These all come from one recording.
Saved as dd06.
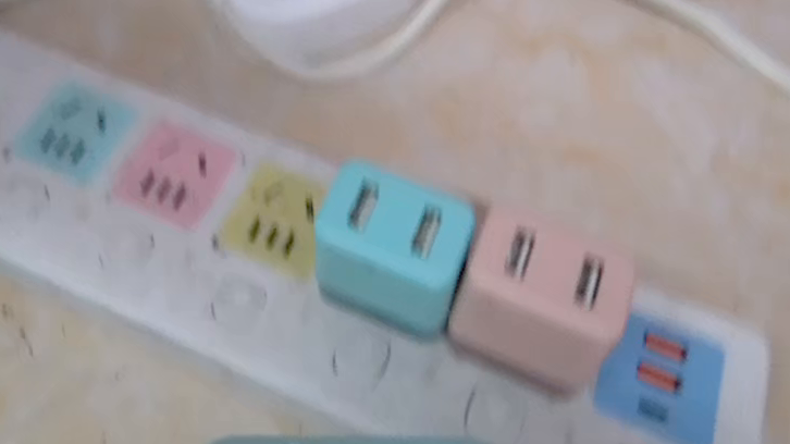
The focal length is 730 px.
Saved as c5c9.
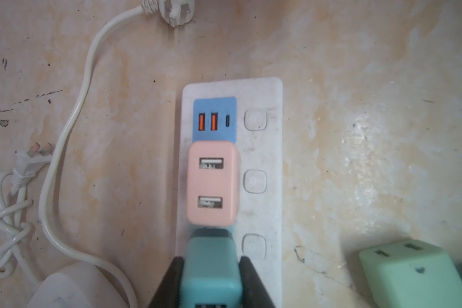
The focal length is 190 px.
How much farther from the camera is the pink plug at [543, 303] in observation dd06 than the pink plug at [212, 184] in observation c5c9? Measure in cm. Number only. 9.0
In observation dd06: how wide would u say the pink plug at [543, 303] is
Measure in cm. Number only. 4.0
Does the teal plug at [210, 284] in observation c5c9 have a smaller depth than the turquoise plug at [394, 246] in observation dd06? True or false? True.
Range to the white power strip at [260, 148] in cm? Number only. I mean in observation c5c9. 13.2
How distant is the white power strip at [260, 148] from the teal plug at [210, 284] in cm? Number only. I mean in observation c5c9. 8.8
